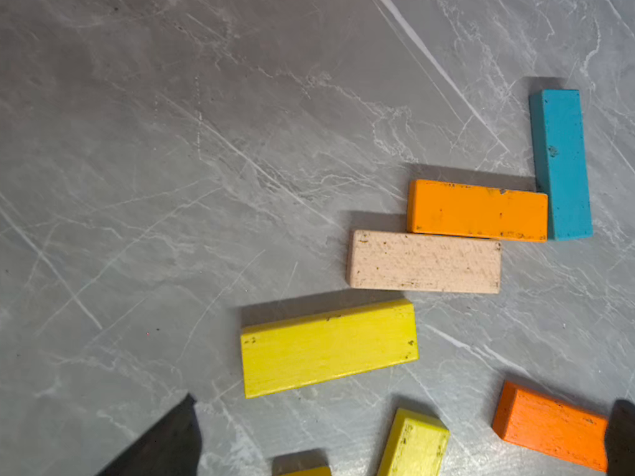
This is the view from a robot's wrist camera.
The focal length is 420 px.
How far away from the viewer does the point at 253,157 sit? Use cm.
About 23.0 cm
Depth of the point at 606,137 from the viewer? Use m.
About 0.249 m
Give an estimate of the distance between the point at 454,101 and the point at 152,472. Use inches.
About 8.7 in
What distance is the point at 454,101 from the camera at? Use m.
About 0.239 m
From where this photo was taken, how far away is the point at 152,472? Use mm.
About 86 mm
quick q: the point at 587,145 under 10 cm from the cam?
Nope
